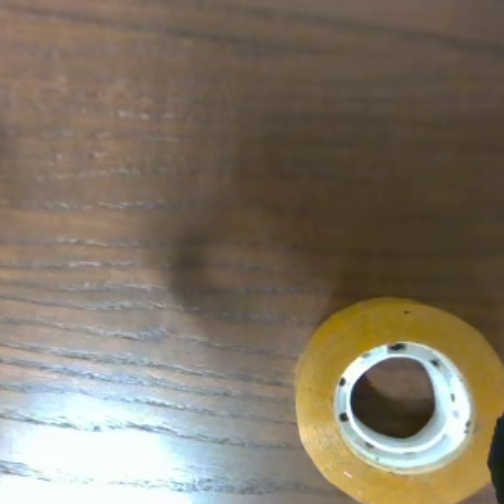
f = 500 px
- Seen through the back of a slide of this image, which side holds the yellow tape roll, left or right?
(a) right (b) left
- (b)
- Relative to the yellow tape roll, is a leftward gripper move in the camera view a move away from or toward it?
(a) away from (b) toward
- (a)
